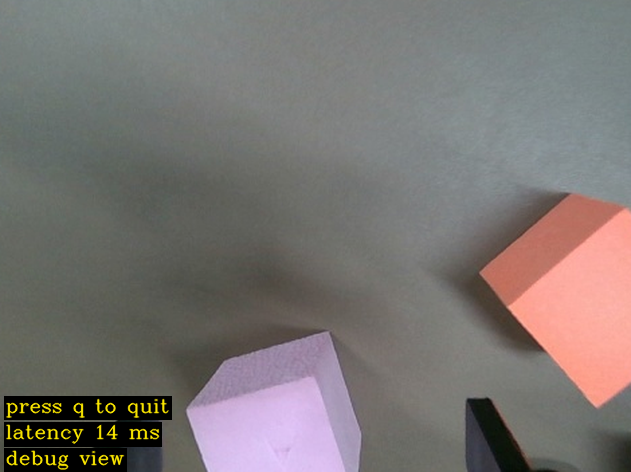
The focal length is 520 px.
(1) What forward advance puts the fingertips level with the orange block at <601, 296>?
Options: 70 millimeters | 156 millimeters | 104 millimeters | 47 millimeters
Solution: 47 millimeters
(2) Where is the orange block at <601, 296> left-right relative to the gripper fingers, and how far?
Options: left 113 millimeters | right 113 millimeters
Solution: right 113 millimeters
